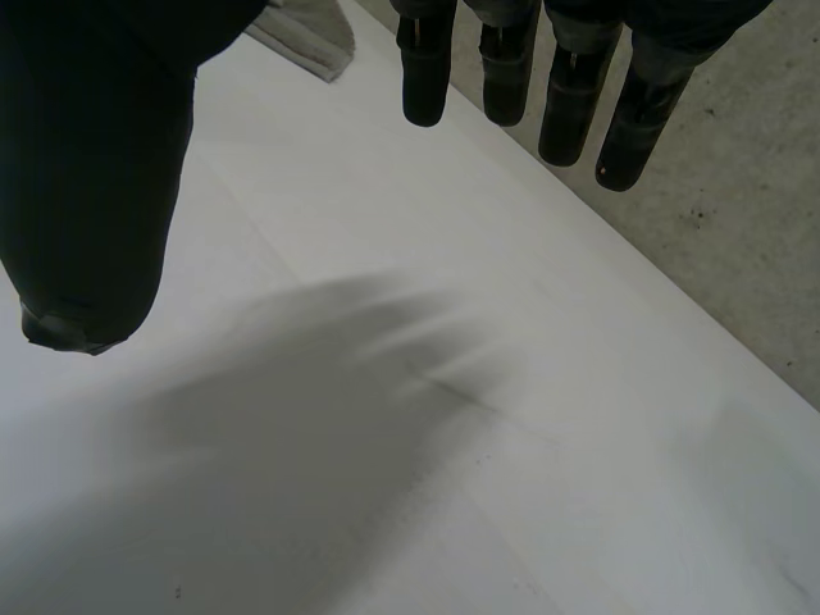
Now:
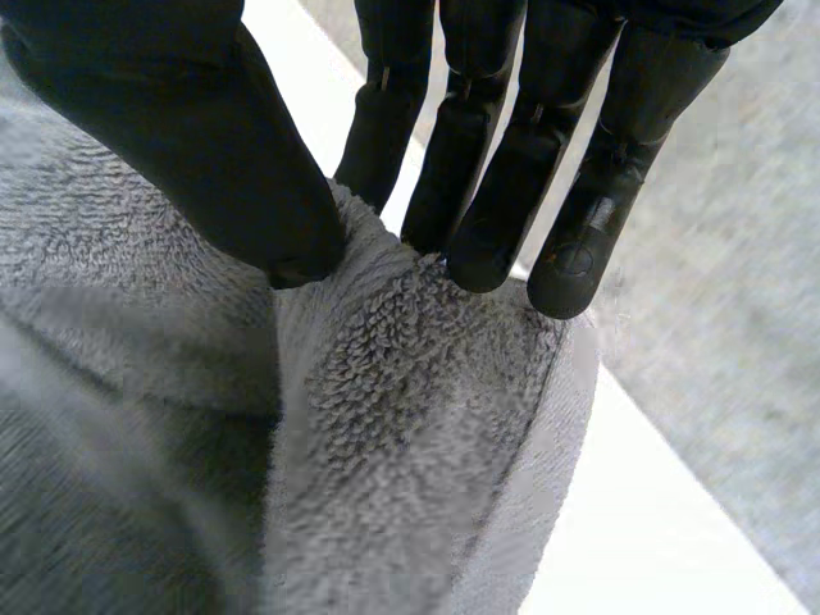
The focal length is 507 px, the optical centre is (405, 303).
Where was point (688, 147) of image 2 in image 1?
[760, 72]
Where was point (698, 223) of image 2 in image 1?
[777, 144]
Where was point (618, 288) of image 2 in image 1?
[699, 221]
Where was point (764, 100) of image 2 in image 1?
out of view
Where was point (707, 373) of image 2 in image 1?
[802, 290]
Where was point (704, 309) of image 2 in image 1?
[791, 228]
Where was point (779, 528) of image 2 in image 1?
out of view
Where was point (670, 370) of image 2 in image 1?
[762, 293]
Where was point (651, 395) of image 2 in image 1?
[744, 320]
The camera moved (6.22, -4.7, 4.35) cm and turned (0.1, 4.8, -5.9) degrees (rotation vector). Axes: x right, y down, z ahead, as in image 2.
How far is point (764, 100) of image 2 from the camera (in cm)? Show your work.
Same point in image 1: out of view, so can't triangulate
Estimated depth ≈ 49.1 cm
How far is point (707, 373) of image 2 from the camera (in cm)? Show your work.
Same point in image 1: (802, 290)
Lens distortion: small
Corrected for the turn = (802, 290) rotated by (-0.1, -4.8, 5.9) degrees = (737, 328)
Parallax in y = 328 − 373 = -45 px
Pixels from centre = 328 − 303 = 25 px
Depth = (focal length × move down − pixels from centre × move ahead) / parallax = (507 × (-4.7) − 25 × 4.35) / (-45) = (-2382.9 − 108.75) / (-45) = -2491.65 / (-45) = 55.4 cm
